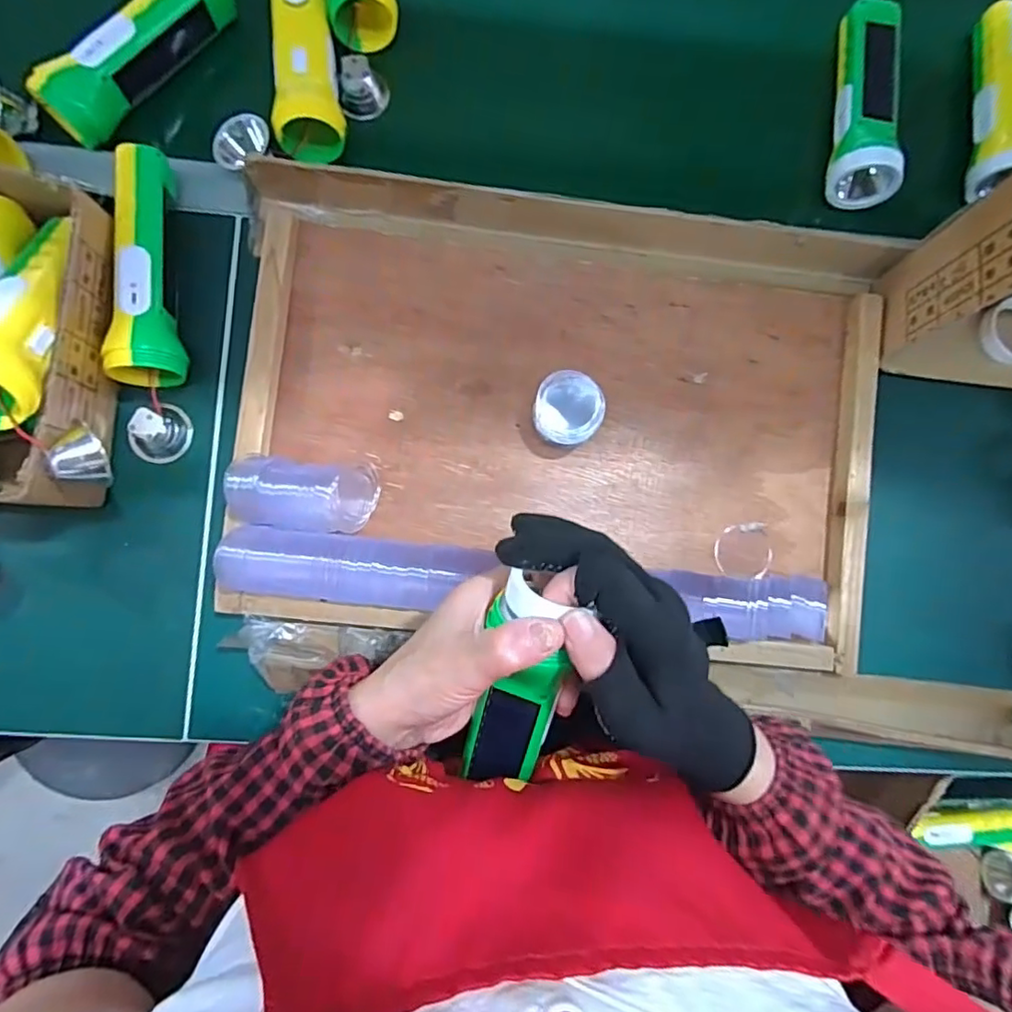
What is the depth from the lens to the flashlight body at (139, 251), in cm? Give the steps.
Edges: (146, 145), (144, 388)
Real size across the line of sight ≈ 17.5 cm
Apparent size = √((146 − 144)² + (388 − 145)²) = 243 px
Focal length ≈ 580 px
Distance = focal length × real size ÷ apparent size = 580 × 17.5 ÷ 243 = 41.8 cm
